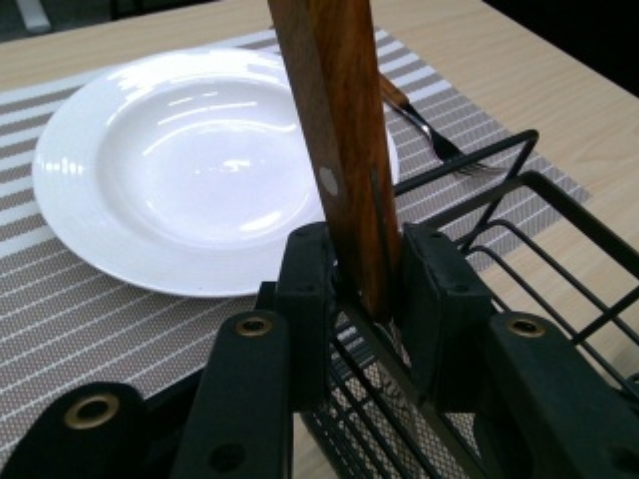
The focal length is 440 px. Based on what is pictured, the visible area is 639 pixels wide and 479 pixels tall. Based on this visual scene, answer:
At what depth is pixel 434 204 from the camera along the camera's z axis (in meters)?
0.297

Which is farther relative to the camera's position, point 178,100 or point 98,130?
point 178,100

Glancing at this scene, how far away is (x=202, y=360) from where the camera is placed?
8.59 inches

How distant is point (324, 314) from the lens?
0.251 ft

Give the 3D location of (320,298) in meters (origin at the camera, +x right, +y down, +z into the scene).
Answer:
(0.000, 0.010, 0.076)

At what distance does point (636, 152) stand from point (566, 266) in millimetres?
161

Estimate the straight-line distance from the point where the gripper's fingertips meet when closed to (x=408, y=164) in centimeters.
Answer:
22.0

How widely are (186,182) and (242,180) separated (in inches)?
1.37

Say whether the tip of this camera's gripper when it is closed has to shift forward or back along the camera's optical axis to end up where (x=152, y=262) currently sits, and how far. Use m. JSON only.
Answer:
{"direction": "forward", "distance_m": 0.102}

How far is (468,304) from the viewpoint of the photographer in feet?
0.242

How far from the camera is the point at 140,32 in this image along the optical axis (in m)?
0.388

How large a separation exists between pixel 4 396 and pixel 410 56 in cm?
39.3

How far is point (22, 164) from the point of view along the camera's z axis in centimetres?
28.1

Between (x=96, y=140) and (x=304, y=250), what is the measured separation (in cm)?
22.4

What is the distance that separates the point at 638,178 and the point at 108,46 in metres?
0.449

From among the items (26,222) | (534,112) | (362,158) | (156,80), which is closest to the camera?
(362,158)

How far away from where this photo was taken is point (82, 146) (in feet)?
0.842

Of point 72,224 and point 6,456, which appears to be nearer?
point 6,456

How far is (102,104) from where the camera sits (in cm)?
27.7

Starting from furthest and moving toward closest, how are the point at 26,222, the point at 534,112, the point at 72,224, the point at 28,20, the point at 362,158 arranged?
the point at 28,20 → the point at 534,112 → the point at 26,222 → the point at 72,224 → the point at 362,158

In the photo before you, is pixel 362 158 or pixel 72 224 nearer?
pixel 362 158

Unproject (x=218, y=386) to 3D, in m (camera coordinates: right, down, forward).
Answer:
(-0.013, 0.020, 0.058)

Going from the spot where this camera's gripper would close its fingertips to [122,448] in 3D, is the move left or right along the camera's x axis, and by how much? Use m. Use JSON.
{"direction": "left", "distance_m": 0.037}

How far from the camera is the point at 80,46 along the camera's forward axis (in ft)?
1.202

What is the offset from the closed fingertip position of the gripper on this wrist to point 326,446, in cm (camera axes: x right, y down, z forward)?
(-0.9, 7.6, 6.1)

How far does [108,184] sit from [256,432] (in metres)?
0.239

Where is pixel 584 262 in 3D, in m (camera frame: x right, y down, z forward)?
(0.174, 0.015, 0.280)
